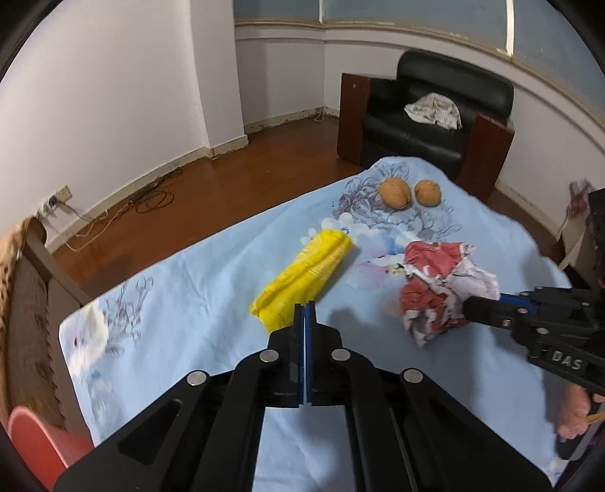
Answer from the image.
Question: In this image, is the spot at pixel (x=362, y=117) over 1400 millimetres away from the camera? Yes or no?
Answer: no

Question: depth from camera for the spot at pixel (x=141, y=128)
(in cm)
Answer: 101.1 centimetres

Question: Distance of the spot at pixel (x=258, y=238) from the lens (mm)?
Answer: 210 millimetres

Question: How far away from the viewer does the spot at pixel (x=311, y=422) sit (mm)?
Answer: 118 millimetres

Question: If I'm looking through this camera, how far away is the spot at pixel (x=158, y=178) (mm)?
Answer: 1261 millimetres

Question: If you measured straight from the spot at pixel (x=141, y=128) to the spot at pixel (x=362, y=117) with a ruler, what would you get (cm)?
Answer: 127.9 centimetres

